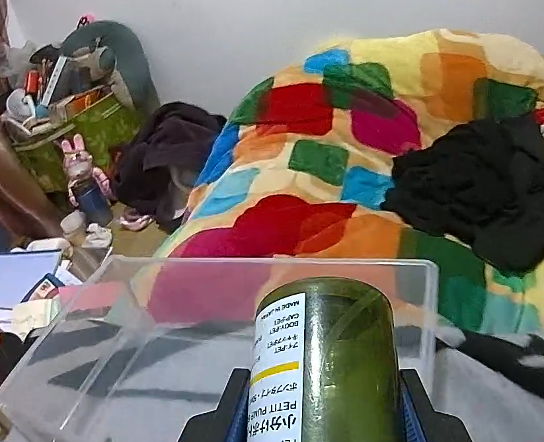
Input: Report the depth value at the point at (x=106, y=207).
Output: 1.170 meters
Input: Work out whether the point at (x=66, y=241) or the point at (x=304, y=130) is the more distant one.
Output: the point at (x=66, y=241)
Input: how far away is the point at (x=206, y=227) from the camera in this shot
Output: 0.595 meters
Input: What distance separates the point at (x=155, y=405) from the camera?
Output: 0.273 meters
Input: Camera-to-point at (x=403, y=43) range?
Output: 0.776 meters
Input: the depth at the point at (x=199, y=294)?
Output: 0.310 meters
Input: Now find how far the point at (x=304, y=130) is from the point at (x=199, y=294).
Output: 0.529 meters
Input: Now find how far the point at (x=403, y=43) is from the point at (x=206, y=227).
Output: 0.561 meters
